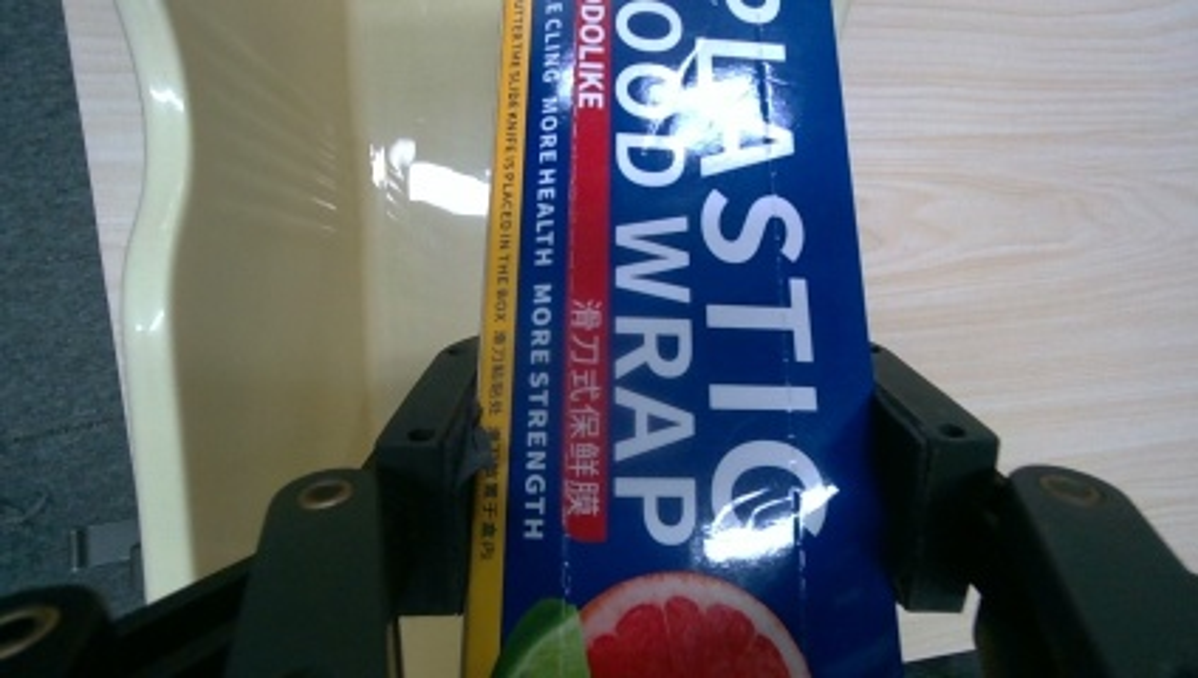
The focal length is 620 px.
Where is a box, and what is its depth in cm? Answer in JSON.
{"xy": [676, 557], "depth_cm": 7.8}
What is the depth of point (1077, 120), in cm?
33.2
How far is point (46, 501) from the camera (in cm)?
86.0
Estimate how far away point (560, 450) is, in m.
0.081
